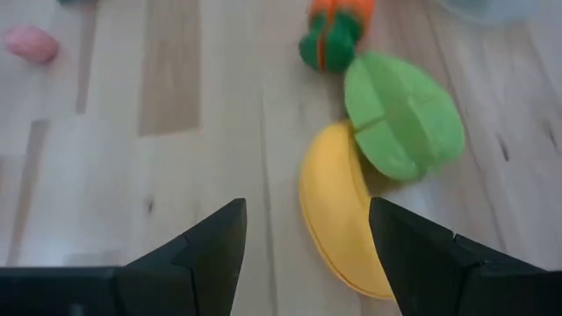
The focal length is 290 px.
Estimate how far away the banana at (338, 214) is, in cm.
14.3
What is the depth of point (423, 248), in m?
0.072
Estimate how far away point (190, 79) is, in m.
0.206
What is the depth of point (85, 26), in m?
0.235
